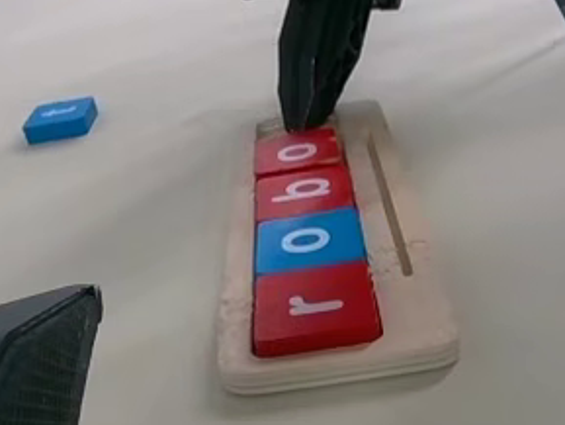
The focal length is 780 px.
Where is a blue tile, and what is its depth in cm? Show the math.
Location: (319, 239)
Edges: (256, 249), (362, 233)
Apparent size = sqrt((362 - 256)^2 + (249 - 233)^2) = 107 px
Real size ≈ 3.4 cm
Distance = focal length * real size / apparent size = 780 * 3.4 / 107 = 24.8 cm
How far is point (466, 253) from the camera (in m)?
0.25
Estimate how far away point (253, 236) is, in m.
0.26
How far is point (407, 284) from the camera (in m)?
0.23
